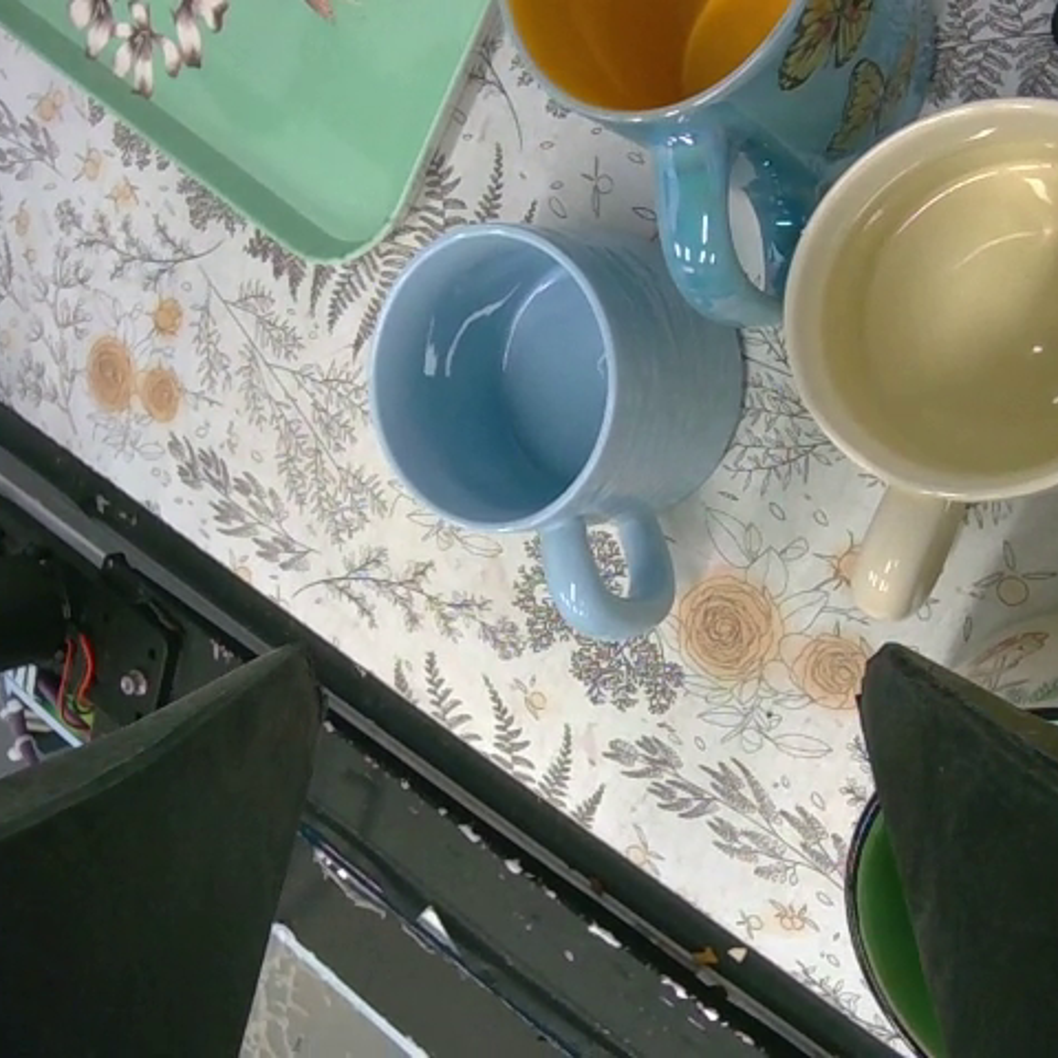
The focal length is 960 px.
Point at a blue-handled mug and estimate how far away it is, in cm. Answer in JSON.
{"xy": [761, 87], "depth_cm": 21.2}
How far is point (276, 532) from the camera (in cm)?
45.4
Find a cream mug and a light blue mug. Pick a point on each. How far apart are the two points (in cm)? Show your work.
Cream mug: pixel (995, 292), depth ≈ 28.6 cm
Light blue mug: pixel (554, 375), depth ≈ 36.3 cm
Gap in the image plane ≈ 13.7 cm
Depth gap = 36.3 - 28.6 = 7.7 cm
Total distance = √(gap in the image plane² + depth gap²) = √(13.7² + 7.7²) = 15.7 cm
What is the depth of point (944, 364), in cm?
29.7
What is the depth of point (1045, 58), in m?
0.28
